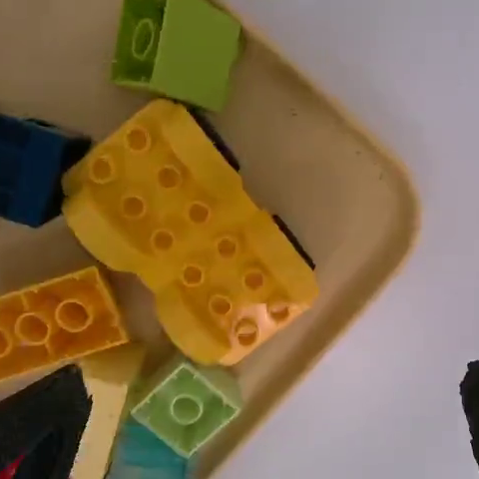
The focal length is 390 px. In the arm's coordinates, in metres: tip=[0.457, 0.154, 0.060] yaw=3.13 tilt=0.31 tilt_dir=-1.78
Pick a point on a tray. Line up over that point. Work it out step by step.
Tray: at (404, 195)
Where the gripper would land: (267, 309)
Offset right in the picture ≈ 0.058 m
Offset up in the picture ≈ 0.044 m
Picture right, in the arm's axes = (cos(yaw), sin(yaw)) = (cos(3.13), sin(3.13)) = (-1.000, 0.012)
Picture up, in the arm's axes = (-sin(yaw), cos(yaw)) = (-0.012, -1.000)
Move = offset right * picture right + offset up * picture up = 0.058 * (-1.000, 0.012) + 0.044 * (-0.012, -1.000) = (-0.059, -0.043) m
New position = tip + move = (0.457, 0.154) + (-0.059, -0.043) = (0.398, 0.111) m
Distance to move = sqrt((-0.059)^2 + (-0.043)^2) = 0.073 m
Lined up before the move (within 0.02 m)? 0.073 >= 0.02, so no
